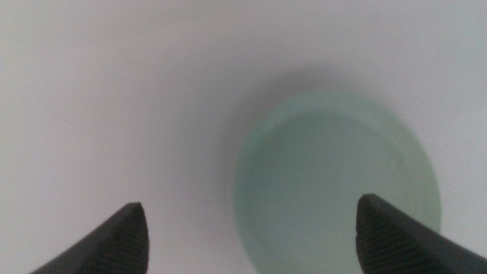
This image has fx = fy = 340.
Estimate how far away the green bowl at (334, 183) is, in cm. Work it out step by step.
Physical size ≈ 20.5 cm
Edge pixels: (234, 182), (437, 182)
Size in the image = 437 − 234 = 203 px
Distance from the camera = focal length × physical size ÷ size in the image = 340 × 20.5 ÷ 203 = 34.3 cm
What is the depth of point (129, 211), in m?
0.106
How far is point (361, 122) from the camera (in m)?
0.350
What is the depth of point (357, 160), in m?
0.336
